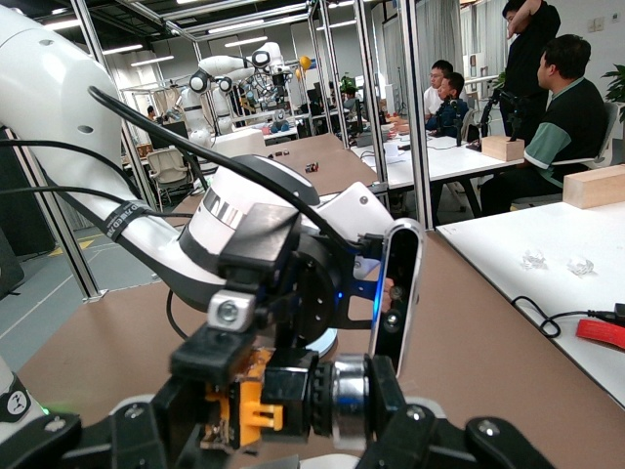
Q: Using depth, how far is the surface at column 512, row 97 from the surface at column 304, row 315?
A: 77.1 in
Q: Kindly provide the distance between the surface at column 227, row 254 and the surface at column 287, row 239.
A: 1.9 in
Q: Would you say the surface at column 287, row 239 is behind the surface at column 502, row 445, depth-wise, from the camera's view?
A: Yes
Q: Distance between the surface at column 146, row 285 and the surface at column 502, row 445 please
A: 53.4 in
Q: What distance separates the surface at column 512, row 97 from the camera?
A: 72.6 in
Q: Does the surface at column 146, row 285 appear closer to the camera than the surface at column 304, row 315 in this picture?
A: No
